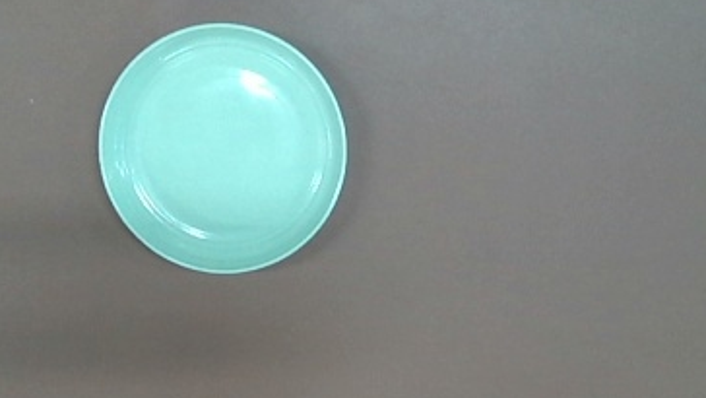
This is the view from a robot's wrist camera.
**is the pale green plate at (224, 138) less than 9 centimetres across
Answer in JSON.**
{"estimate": false}

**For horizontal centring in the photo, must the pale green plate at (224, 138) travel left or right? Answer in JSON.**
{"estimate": "right"}

